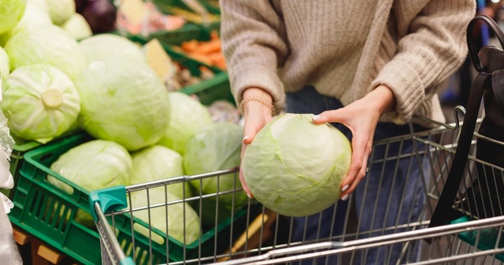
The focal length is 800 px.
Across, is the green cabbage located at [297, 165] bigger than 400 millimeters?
Nope
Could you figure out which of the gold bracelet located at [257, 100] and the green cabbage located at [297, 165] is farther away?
The gold bracelet
